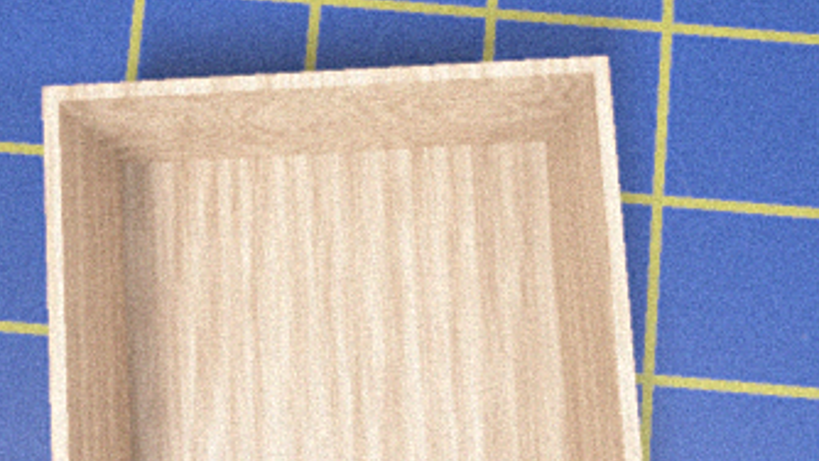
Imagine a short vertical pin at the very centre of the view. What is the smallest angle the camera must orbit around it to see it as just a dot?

10°

